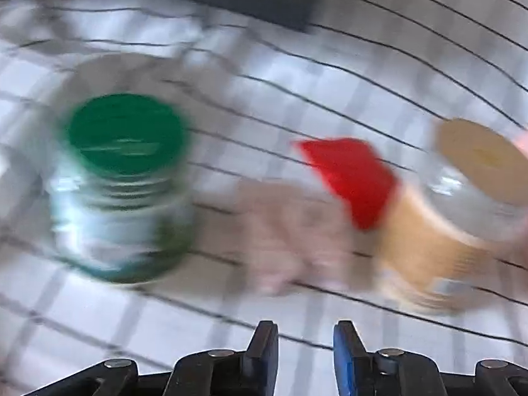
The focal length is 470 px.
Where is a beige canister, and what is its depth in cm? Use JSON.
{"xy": [467, 201], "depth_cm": 21.6}
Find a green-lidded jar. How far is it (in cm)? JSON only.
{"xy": [121, 209], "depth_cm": 18.9}
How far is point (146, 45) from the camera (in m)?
0.368
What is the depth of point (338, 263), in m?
0.256
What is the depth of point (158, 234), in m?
0.206
